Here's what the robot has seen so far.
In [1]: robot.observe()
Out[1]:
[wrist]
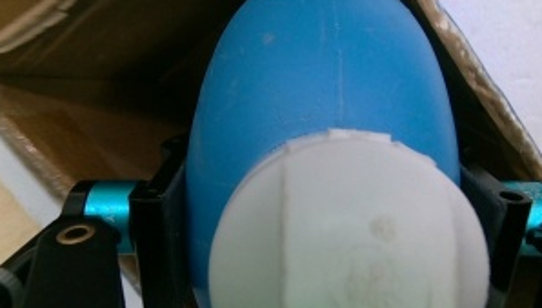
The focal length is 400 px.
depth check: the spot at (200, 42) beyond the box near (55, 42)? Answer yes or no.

yes

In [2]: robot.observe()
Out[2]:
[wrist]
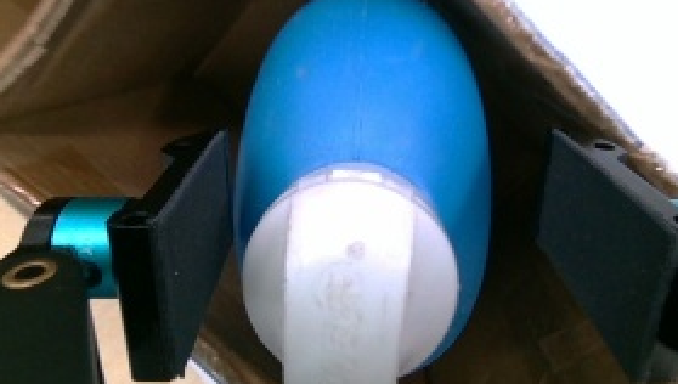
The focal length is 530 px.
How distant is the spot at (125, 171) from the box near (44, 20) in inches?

The box near (44, 20) and the spot at (125, 171) are 2.1 in apart.

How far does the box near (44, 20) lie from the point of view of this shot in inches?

The depth of the box near (44, 20) is 3.9 in.

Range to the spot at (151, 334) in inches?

The camera's distance to the spot at (151, 334) comes out to 3.1 in.

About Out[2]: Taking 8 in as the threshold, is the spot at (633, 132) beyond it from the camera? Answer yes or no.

no

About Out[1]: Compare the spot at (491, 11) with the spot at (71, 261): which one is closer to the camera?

Comparing how far the spot at (491, 11) and the spot at (71, 261) are from the camera, the nearer is the spot at (71, 261).

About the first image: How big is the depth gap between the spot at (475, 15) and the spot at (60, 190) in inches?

Depth-wise, the spot at (475, 15) exceeds the spot at (60, 190) by 6.3 in.

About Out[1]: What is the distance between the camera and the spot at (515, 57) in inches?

The camera depth at the spot at (515, 57) is 9.7 in.

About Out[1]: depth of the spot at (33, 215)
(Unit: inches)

From the lens, the spot at (33, 215) is about 10.9 in away.

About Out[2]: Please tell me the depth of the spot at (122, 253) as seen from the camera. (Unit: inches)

The spot at (122, 253) sits 2.9 in from the camera.

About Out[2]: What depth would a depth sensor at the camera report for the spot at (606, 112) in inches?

The distance between the lens and the spot at (606, 112) is 3.8 in.

